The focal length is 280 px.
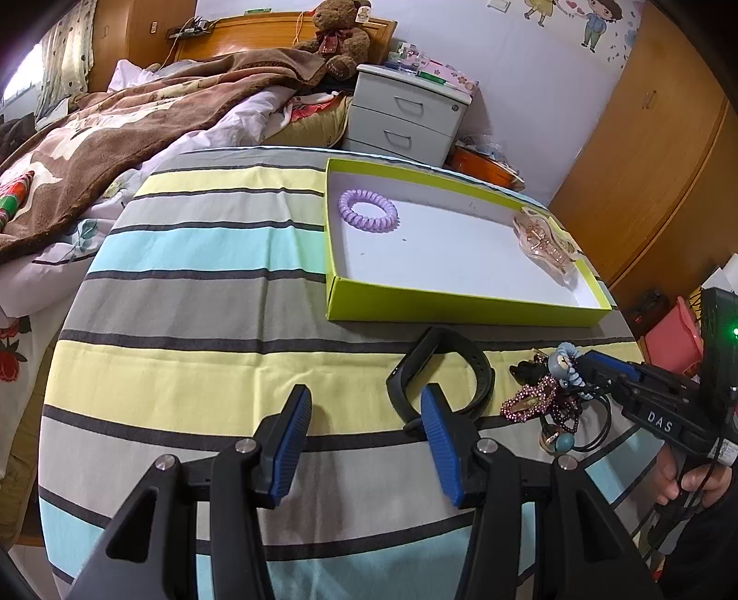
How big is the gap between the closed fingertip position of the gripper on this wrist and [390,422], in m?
0.02

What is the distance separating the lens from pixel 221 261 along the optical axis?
0.17m

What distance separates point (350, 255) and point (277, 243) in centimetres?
5.3

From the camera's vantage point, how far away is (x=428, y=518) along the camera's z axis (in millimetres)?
111

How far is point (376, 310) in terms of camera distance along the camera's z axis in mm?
160

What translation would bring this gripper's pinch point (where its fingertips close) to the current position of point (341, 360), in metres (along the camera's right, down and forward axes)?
(-0.012, -0.012, 0.021)

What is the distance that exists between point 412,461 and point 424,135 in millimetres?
1023

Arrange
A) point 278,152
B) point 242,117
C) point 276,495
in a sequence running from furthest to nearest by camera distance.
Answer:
1. point 242,117
2. point 278,152
3. point 276,495

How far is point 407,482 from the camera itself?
0.12 m

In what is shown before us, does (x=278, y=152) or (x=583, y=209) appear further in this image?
(x=583, y=209)

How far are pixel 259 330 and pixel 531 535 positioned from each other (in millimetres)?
203

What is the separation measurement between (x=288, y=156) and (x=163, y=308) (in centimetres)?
22.4

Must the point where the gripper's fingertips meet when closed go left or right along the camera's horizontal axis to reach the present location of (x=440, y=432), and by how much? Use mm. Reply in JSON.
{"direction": "right", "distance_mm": 26}

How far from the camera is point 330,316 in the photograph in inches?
6.32

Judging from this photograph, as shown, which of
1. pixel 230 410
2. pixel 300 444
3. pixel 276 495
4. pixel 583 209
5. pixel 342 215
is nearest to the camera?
pixel 276 495

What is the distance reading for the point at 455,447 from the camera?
3.06 inches

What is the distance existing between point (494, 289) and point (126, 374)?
0.870ft

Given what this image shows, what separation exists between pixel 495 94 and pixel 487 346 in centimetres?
140.7

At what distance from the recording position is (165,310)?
13.9cm

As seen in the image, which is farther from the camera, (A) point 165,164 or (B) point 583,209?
(B) point 583,209

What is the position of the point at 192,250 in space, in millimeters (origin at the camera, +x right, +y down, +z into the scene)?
(-121, -47, 170)

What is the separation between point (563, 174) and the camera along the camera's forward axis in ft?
3.49

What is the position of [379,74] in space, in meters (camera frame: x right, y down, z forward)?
(0.051, -0.816, 0.690)

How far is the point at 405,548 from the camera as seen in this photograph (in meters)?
0.10

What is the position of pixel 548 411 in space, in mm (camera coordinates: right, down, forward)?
(128, 65, 159)

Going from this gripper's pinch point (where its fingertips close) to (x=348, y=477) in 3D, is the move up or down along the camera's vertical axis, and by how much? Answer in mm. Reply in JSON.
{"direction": "down", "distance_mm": 39}

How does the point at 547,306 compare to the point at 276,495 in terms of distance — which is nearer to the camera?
the point at 276,495
